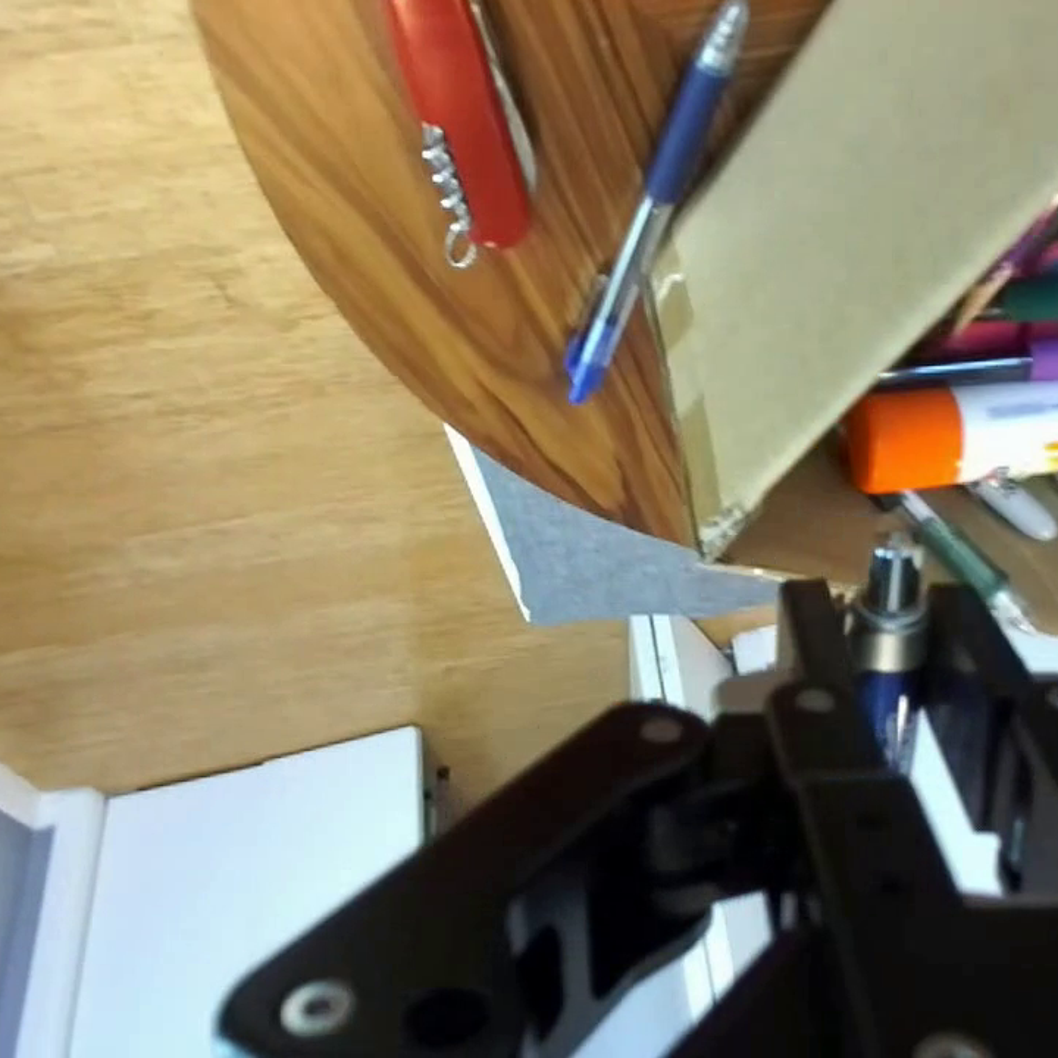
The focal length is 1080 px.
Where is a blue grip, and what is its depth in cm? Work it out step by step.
Pixel: (689, 119)
Edge pixels: (658, 203), (708, 73)
Size in pixels = √((708 − 658)² + (203 − 73)²) = 139 px
Real size ≈ 3.7 cm
Depth = focal length × real size / size in pixels = 1080 × 3.7 / 139 = 28.7 cm
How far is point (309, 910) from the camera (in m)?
2.460
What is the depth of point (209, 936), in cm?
246.6
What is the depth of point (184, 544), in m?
1.901
